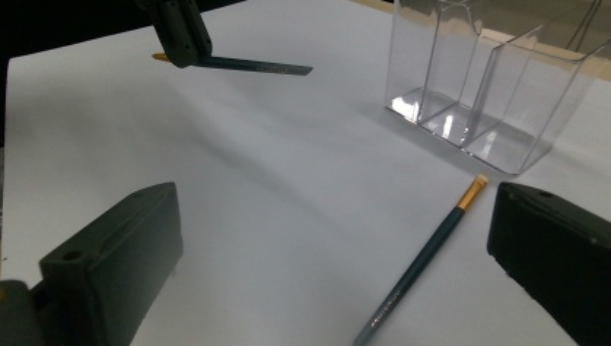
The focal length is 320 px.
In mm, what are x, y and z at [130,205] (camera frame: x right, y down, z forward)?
(-41, 7, 73)

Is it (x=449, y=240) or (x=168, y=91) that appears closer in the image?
(x=449, y=240)

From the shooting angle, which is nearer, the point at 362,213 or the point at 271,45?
the point at 362,213

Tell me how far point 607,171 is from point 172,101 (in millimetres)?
375

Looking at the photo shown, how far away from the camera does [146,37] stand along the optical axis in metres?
0.476

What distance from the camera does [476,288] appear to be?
16.7cm

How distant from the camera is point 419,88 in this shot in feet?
0.827

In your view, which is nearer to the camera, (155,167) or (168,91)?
(155,167)

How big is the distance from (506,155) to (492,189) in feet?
0.083

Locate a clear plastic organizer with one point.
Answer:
[468,78]

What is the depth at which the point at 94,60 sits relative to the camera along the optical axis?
1.403ft

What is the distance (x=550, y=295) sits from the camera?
0.236ft

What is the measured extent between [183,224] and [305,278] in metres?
0.093

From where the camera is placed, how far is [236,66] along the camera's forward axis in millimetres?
215

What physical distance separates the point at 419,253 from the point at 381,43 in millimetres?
308

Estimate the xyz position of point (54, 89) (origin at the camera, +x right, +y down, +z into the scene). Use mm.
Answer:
(-300, -99, 374)

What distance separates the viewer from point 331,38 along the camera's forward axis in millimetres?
423

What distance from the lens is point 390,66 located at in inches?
10.55
